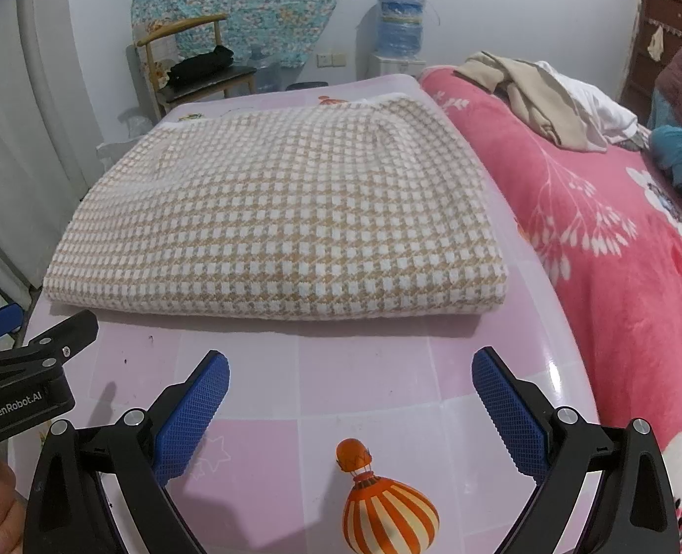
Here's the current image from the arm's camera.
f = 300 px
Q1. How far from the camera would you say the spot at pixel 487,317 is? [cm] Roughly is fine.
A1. Roughly 21 centimeters from the viewpoint.

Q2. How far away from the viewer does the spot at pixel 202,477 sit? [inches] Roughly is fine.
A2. That's 6 inches.

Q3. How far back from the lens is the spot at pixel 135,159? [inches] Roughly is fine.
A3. Looks like 12 inches.

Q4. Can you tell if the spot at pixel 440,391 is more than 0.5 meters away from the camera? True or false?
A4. false

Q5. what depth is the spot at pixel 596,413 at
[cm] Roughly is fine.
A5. 15 centimeters from the camera.

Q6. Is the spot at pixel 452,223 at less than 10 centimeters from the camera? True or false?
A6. false

